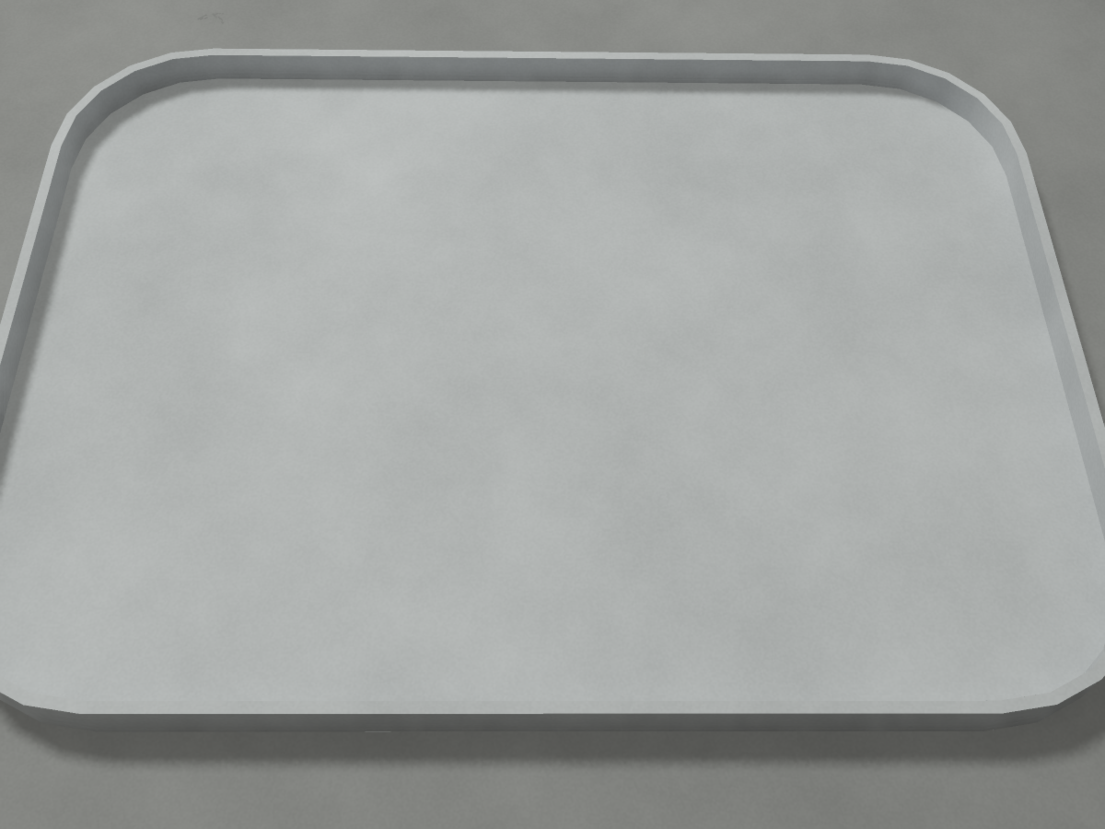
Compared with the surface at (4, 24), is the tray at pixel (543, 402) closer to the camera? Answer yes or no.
yes
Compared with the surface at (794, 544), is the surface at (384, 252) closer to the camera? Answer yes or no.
no
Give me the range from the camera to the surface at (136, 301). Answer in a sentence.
The distance from the camera to the surface at (136, 301) comes out to 35 centimeters.
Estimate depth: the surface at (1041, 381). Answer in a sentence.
The camera is separated from the surface at (1041, 381) by 34 centimeters.
